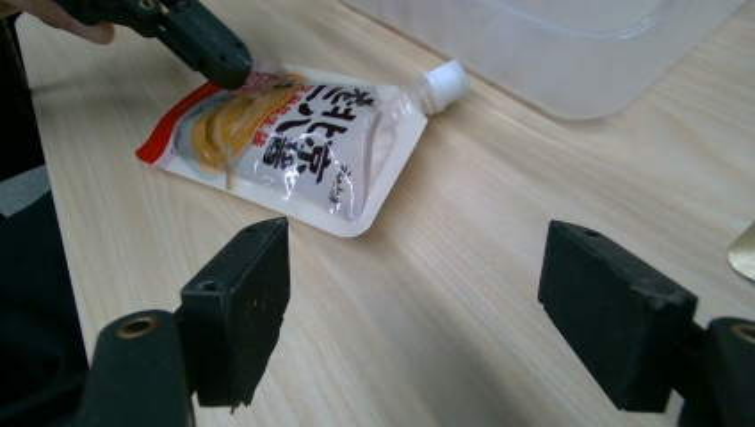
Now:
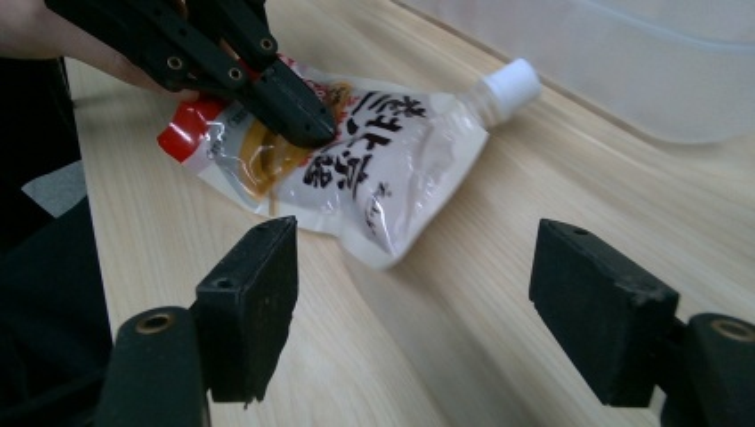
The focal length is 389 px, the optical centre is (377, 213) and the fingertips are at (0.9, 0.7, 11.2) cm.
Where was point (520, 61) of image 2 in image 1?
[455, 60]
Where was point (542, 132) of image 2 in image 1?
[468, 114]
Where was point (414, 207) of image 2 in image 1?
[369, 185]
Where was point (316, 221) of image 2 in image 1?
[279, 199]
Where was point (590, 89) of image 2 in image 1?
[507, 78]
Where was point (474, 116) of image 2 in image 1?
[415, 104]
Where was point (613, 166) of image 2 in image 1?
[525, 140]
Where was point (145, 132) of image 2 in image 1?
[106, 120]
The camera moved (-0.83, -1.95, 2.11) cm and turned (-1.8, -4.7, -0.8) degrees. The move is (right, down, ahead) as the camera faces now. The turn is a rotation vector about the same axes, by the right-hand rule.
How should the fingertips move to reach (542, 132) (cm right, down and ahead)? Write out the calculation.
Match in image 1: (468, 114)
Lens distortion: small
With the camera's turn undone = (468, 114) rotated by (1.8, 4.7, 0.8) degrees = (505, 100)
Parallax in x = 505 - 542 = -37 px
Pixels from centre = 505 - 377 = 128 px
Depth = (focal length * move right - pixels from centre * move ahead) / parallax = (389 * (-0.83) - 128 * 2.11) / (-37) = (-322.87 - 270.08) / (-37) = -592.95 / (-37) = 16.0 cm
Right of the camera = (x - centre x) * depth / focal length = (542 - 377) * 16.0 / 389 = 6.8 cm
Down from the camera = (y - centre y) * depth / focal length = (132 - 213) * 16.0 / 389 = -3.3 cm
From the fingertips = (right, down, depth) - fingertips = (6.8, -3.3, 16.0) - (0.9, 0.7, 11.2) = (5.9, -4.0, 4.8) cm
Would closing now pinch that exact spot? no
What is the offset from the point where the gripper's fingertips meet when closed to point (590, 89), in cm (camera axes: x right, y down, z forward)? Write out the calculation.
Match in image 1: (507, 78)
Lens distortion: small
With the camera's turn undone = (507, 78) rotated by (1.8, 4.7, 0.8) degrees = (547, 62)
Parallax in x = 547 - 590 = -43 px
Pixels from centre = 547 - 377 = 170 px
Depth = (focal length * move right - pixels from centre * move ahead) / parallax = (389 * (-0.83) - 170 * 2.11) / (-43) = (-322.87 - 358.7) / (-43) = -681.57 / (-43) = 15.9 cm
Right of the camera = (x - centre x) * depth / focal length = (590 - 377) * 15.9 / 389 = 8.7 cm
Down from the camera = (y - centre y) * depth / focal length = (89 - 213) * 15.9 / 389 = -5.1 cm
From the fingertips = (right, down, depth) - fingertips = (8.7, -5.1, 15.9) - (0.9, 0.7, 11.2) = (7.8, -5.8, 4.7) cm
Would closing now pinch that exact spot? no
